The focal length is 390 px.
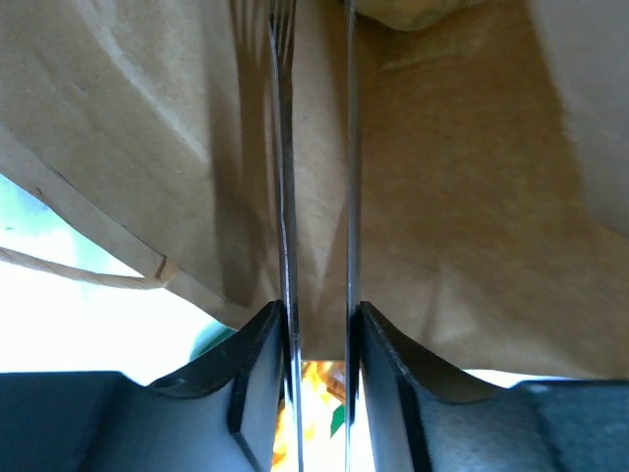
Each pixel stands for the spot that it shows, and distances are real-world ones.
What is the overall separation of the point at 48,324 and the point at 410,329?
166 millimetres

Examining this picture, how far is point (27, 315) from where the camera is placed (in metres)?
0.172

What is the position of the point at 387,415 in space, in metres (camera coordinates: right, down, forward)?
(0.014, 0.038, 0.085)

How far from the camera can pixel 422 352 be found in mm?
93

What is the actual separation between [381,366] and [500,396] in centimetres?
5.5

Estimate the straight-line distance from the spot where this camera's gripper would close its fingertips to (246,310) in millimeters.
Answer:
31

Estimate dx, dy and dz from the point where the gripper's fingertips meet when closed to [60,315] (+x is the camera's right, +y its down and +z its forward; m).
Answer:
(-0.123, 0.017, 0.033)

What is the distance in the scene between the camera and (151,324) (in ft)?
0.719

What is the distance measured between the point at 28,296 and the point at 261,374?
140mm

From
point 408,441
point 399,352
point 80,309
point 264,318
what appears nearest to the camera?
point 408,441

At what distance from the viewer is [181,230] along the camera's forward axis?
0.441ft

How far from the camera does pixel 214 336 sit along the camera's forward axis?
25.5 centimetres

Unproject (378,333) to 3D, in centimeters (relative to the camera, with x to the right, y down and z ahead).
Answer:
(1.5, 2.5, 10.6)

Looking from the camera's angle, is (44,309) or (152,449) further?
(44,309)

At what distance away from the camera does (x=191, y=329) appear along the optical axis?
0.240m

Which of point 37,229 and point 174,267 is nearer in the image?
point 174,267

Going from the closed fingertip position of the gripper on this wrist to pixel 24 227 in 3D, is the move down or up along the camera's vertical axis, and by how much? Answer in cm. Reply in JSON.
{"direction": "up", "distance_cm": 2.4}

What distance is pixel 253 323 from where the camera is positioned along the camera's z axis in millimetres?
112

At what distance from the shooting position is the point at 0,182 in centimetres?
15.3

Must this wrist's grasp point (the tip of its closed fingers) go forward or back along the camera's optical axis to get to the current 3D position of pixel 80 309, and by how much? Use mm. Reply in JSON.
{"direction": "forward", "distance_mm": 39}

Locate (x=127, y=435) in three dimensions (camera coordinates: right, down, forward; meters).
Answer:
(-0.018, 0.018, 0.036)

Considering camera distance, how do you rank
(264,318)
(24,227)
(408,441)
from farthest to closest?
(24,227), (264,318), (408,441)

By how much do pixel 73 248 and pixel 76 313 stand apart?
0.033 meters

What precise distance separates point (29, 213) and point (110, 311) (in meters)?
0.062

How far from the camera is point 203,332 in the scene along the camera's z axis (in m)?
0.248

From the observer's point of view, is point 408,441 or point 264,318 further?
point 264,318

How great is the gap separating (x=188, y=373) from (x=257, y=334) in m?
0.028
